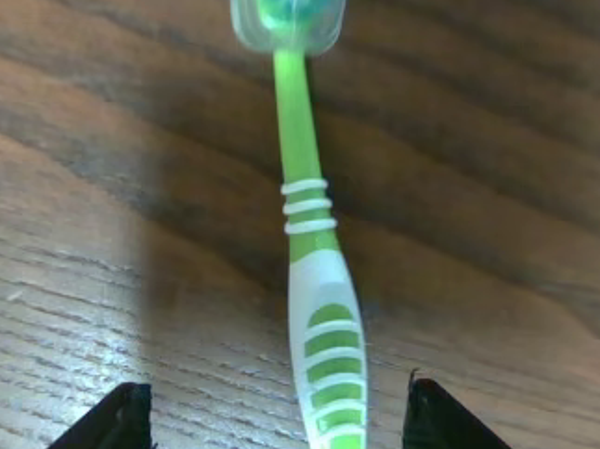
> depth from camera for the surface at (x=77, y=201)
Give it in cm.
around 11.6 centimetres
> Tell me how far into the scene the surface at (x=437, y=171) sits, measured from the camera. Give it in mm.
around 118 millimetres
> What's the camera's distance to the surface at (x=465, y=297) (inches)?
around 4.8 inches
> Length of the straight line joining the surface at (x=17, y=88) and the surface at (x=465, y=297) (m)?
around 0.097 metres
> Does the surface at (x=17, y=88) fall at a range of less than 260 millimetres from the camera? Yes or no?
yes
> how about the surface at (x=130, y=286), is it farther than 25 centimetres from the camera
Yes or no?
no
